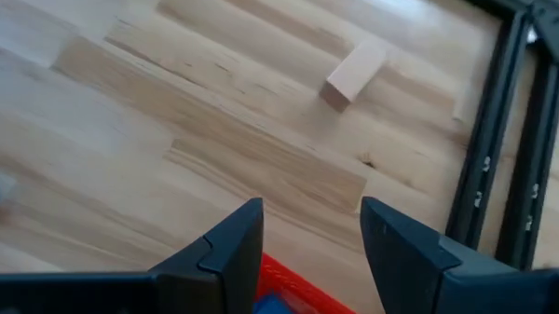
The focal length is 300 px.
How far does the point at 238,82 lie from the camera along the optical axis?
0.922 ft

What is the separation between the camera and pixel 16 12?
26.5 cm

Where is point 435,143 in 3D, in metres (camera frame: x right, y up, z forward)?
(0.157, 0.014, 0.298)

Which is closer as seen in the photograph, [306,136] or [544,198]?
[306,136]

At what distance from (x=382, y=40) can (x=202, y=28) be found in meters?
0.18

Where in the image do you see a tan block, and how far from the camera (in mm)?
(356, 75), 267 mm

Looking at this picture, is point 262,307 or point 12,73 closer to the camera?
point 262,307

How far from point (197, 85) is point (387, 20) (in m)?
0.21

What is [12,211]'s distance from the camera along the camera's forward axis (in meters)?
0.23

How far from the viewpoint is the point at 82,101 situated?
0.843 ft

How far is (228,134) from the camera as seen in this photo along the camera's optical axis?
0.883 feet

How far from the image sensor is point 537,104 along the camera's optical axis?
312mm

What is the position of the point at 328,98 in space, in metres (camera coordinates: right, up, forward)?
(0.046, 0.055, 0.283)

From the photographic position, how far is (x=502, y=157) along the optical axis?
0.30 meters

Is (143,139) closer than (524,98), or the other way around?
(143,139)

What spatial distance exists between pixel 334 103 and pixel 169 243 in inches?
7.41

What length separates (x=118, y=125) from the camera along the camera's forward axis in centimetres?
25.7

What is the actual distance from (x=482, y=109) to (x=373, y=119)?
0.12m
